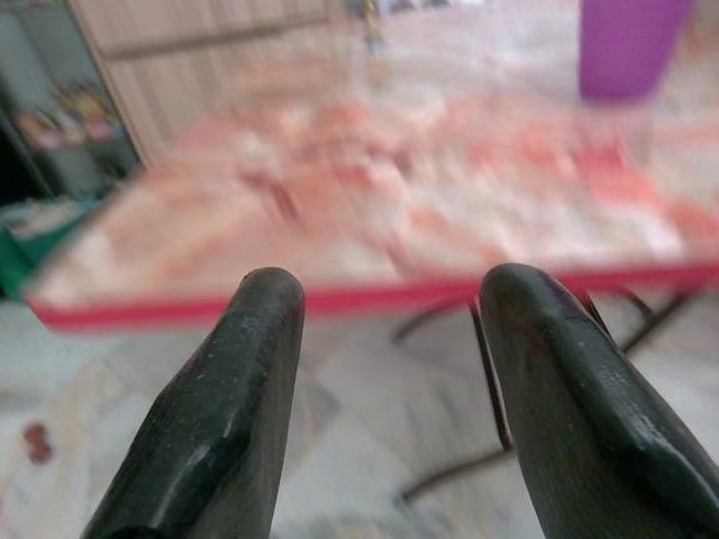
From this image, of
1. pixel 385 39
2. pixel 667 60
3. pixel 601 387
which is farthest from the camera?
pixel 385 39

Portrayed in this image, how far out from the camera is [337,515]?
0.84 metres

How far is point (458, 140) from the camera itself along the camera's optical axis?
0.31m

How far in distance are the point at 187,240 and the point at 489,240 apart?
0.16 metres

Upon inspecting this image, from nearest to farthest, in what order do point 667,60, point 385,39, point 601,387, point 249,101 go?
point 601,387 → point 667,60 → point 249,101 → point 385,39

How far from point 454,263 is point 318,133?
0.21m

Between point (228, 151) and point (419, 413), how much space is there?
78.0cm

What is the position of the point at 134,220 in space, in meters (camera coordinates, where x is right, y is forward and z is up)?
(-0.140, 0.282, 0.032)

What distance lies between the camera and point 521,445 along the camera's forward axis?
3.23 inches

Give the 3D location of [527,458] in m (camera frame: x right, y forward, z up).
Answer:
(0.029, 0.079, -0.032)

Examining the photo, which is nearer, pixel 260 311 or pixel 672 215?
pixel 260 311

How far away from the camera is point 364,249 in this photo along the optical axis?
22.0cm

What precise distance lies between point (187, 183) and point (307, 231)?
0.13m

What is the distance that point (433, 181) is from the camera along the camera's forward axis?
267 millimetres

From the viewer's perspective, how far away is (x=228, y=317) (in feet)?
0.25

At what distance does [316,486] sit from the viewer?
89.1cm

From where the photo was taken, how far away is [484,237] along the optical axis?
0.21 meters

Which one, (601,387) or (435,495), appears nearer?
(601,387)

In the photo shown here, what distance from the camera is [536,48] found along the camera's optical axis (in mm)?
494

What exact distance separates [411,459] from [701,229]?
2.643 feet

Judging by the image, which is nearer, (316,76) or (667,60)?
(667,60)

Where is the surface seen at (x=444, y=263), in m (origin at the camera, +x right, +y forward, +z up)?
(0.037, 0.203, 0.004)

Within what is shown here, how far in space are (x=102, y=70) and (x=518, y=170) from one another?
1.21m
